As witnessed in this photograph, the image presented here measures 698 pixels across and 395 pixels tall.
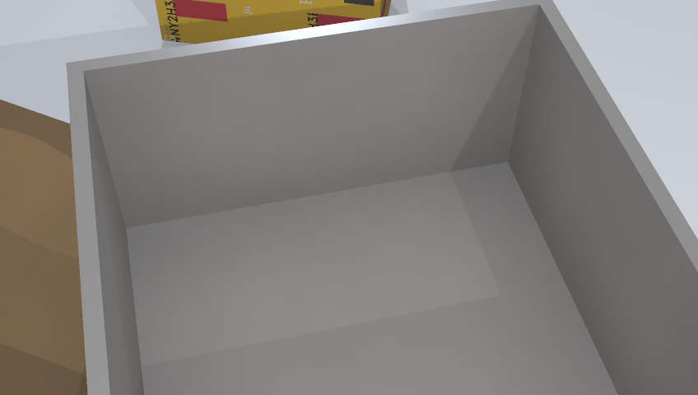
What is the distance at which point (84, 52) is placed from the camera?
0.379m

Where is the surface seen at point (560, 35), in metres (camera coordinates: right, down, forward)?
(0.062, -0.047, 0.275)

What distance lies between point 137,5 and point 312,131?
0.452 feet

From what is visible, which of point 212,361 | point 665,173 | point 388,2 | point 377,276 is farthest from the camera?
point 388,2

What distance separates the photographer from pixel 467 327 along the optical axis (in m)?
0.291

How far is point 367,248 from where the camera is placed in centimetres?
31.1

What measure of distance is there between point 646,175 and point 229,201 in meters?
0.140

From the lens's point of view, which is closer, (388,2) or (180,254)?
(180,254)

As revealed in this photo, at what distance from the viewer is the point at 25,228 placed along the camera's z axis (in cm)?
31.9

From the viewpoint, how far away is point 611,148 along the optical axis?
253mm

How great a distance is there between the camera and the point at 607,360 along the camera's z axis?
0.279 metres

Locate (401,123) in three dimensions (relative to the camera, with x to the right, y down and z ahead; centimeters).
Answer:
(1.7, -2.4, 30.9)

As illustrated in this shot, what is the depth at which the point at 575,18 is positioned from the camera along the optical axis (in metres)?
0.395

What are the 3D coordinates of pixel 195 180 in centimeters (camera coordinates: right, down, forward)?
(-5.0, -0.5, 30.6)

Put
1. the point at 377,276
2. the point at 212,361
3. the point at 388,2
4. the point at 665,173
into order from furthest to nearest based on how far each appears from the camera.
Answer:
the point at 388,2 > the point at 665,173 > the point at 377,276 > the point at 212,361

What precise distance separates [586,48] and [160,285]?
7.78 inches

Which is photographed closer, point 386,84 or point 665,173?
point 386,84

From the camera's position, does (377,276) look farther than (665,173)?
No

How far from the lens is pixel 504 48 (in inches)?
11.60

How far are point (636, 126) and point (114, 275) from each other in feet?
0.672

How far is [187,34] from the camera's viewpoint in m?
0.378

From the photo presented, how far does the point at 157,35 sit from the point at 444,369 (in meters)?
0.190
